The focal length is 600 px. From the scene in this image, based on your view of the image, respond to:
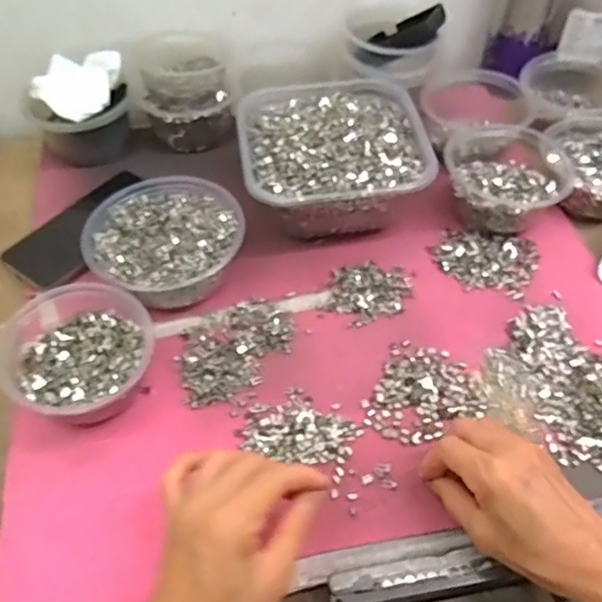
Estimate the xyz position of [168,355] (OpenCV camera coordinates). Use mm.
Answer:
(-111, 46, 502)

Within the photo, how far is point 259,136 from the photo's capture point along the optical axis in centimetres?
57.7

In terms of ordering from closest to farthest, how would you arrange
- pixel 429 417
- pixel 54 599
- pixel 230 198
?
pixel 54 599 → pixel 429 417 → pixel 230 198

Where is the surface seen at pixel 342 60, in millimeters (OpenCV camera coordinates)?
(45, -259, 646)

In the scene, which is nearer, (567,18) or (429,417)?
(429,417)

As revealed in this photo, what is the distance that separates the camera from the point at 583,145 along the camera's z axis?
59.8cm

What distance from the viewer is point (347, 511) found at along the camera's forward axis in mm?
423

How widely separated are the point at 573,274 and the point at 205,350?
1.107ft

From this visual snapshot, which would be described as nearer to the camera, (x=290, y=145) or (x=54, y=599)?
(x=54, y=599)

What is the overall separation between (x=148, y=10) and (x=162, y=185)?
21.1 centimetres

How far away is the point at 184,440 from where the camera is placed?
462 mm

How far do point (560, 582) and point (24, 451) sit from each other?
0.38m

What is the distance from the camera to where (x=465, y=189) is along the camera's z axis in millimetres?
551

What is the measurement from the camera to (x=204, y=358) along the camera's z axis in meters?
0.50

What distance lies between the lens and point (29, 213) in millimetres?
640

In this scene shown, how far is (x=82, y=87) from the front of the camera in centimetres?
61.4

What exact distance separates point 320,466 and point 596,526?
18.2 centimetres

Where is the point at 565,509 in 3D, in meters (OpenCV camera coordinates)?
(0.152, 0.119, 0.345)

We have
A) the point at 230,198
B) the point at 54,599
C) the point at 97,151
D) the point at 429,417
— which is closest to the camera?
the point at 54,599

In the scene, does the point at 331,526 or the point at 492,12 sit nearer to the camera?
the point at 331,526

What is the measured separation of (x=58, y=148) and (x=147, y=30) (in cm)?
15.9

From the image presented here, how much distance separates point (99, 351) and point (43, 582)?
166 mm

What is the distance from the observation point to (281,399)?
0.48m
